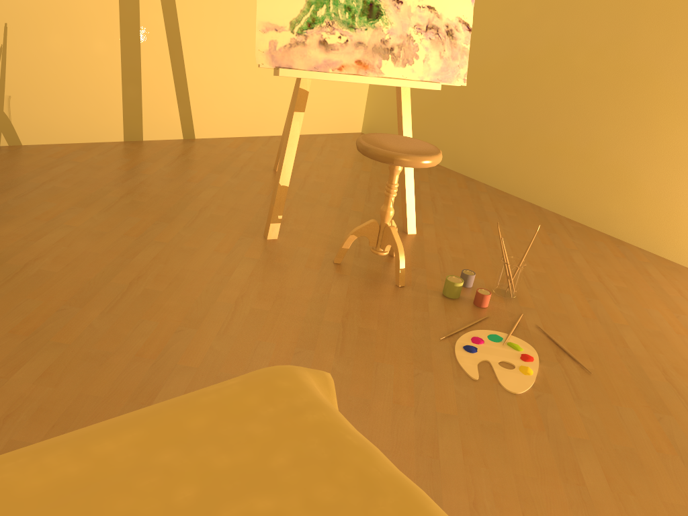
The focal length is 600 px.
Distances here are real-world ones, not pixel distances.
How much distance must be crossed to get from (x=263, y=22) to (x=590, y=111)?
6.77ft

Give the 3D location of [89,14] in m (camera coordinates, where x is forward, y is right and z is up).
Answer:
(3.31, -1.41, 1.35)

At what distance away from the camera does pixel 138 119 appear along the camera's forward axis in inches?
147

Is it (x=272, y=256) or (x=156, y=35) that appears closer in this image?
(x=272, y=256)

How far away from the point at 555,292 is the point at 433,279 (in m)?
0.56

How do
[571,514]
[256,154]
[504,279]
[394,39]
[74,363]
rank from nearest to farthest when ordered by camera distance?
[571,514] → [74,363] → [504,279] → [394,39] → [256,154]

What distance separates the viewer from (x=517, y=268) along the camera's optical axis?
2442 millimetres

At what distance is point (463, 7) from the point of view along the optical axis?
2760mm

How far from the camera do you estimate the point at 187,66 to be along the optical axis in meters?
3.79

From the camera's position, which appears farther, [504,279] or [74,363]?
[504,279]

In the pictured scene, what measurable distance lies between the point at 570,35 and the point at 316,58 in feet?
5.89

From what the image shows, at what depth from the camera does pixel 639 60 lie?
3210 mm

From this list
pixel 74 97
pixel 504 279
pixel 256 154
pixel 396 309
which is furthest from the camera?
pixel 256 154

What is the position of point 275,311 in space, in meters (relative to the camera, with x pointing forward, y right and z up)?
(2.13, -0.25, -0.19)

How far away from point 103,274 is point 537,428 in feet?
5.18

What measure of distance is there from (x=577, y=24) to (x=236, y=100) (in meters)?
2.21

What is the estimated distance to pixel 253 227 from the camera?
279cm

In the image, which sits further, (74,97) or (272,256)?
(74,97)

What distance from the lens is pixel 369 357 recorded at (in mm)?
1956

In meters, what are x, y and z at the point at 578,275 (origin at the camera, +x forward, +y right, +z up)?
(2.86, 1.12, -0.09)

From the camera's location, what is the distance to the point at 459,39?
9.15ft

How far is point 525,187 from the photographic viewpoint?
387 centimetres

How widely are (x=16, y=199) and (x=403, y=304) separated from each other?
180 cm
